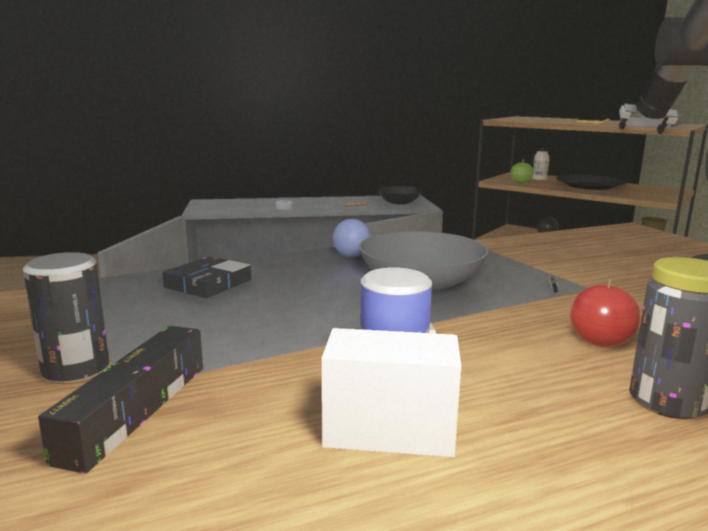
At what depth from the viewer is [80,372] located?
588mm

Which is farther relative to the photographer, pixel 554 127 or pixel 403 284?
pixel 554 127

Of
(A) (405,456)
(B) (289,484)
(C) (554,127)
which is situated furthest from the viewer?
(C) (554,127)

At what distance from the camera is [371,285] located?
524 mm

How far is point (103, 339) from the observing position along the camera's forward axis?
609mm

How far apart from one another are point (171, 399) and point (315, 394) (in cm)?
13.9

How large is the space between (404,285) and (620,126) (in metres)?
1.03

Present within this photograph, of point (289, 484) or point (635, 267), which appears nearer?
point (289, 484)

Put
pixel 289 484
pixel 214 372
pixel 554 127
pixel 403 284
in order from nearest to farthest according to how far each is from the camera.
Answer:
pixel 289 484 → pixel 403 284 → pixel 214 372 → pixel 554 127

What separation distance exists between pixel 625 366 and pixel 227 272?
1.770ft

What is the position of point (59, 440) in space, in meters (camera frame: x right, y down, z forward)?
(-0.227, 0.135, 0.451)

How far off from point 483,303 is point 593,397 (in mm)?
259

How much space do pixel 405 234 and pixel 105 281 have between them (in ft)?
1.57

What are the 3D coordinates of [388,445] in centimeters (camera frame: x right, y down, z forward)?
(2.9, 15.0, 48.4)

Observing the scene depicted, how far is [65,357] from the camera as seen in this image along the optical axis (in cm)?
57.9

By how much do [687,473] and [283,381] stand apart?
14.42 inches

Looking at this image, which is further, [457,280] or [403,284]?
[457,280]

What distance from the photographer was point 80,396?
47.6 cm

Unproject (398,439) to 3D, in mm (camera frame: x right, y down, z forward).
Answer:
(37, 144, 481)

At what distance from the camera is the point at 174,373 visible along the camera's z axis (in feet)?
1.86

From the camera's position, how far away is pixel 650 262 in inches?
39.82

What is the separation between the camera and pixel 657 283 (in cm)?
52.8

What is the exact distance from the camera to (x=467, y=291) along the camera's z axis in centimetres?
85.9
